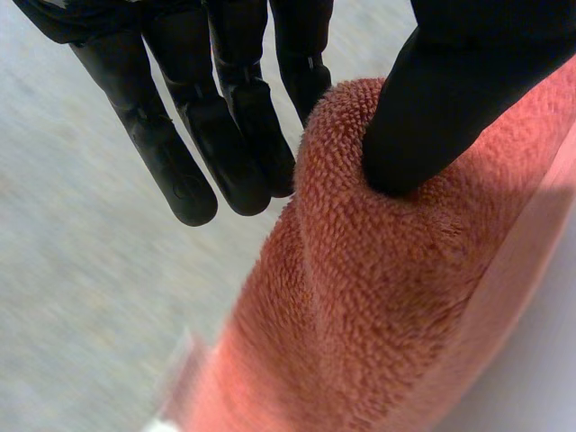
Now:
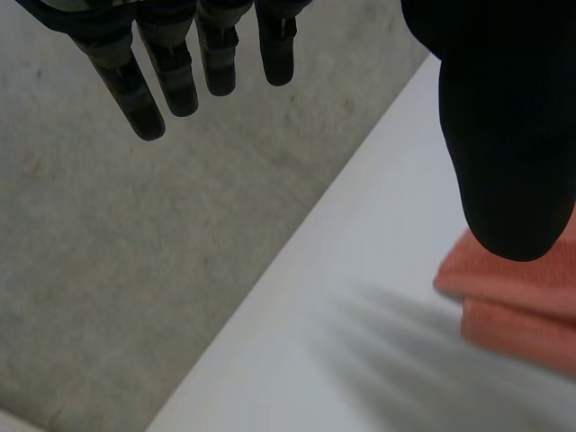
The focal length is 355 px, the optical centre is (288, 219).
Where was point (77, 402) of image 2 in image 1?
out of view
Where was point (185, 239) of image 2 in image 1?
[156, 281]
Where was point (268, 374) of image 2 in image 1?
out of view
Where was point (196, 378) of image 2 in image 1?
out of view
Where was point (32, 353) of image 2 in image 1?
out of view
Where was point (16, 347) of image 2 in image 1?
out of view
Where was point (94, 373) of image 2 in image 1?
out of view
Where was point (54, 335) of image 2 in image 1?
out of view
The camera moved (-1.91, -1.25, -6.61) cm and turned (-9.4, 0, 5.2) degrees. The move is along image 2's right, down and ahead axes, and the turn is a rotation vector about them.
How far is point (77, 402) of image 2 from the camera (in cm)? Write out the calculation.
In image 1: out of view, so can't triangulate
Estimated depth ≈ 57.8 cm
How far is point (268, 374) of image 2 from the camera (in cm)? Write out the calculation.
In image 1: out of view, so can't triangulate
Estimated depth ≈ 42.0 cm
